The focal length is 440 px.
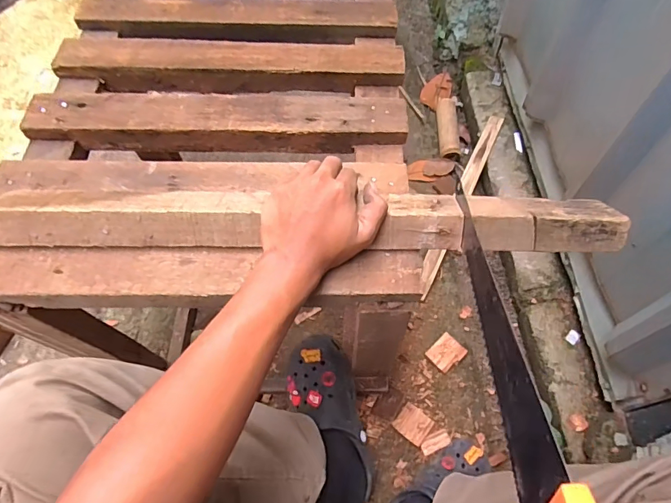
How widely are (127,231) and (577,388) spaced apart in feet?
2.40

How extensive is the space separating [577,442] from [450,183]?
0.58m

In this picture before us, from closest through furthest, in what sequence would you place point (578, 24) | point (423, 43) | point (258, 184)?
point (258, 184), point (578, 24), point (423, 43)

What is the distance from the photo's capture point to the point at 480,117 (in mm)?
1045

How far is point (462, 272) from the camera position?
91.5 cm

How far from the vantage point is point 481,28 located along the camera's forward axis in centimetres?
113.4

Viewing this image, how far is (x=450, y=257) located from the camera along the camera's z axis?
933 millimetres

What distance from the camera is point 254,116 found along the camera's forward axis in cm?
54.9

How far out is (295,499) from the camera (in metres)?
0.51

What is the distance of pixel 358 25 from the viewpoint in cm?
64.2

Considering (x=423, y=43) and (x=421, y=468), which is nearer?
(x=421, y=468)

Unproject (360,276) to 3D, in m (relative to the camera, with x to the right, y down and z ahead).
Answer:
(0.026, 0.025, 0.438)

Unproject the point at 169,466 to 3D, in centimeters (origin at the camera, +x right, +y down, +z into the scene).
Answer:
(-9.4, 12.2, 25.7)

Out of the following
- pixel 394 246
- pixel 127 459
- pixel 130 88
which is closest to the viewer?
pixel 127 459

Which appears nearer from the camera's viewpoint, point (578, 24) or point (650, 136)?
point (650, 136)

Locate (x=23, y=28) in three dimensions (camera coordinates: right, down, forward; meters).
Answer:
(-0.902, -0.648, 1.340)

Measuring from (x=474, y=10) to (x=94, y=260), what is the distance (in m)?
1.14

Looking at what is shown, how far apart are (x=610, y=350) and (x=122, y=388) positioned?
0.65 m

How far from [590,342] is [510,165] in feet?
1.37

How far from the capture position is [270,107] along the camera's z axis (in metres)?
0.56

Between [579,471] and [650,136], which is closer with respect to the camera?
[579,471]

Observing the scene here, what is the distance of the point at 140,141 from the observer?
55.5 cm

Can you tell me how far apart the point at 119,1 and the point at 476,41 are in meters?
0.85
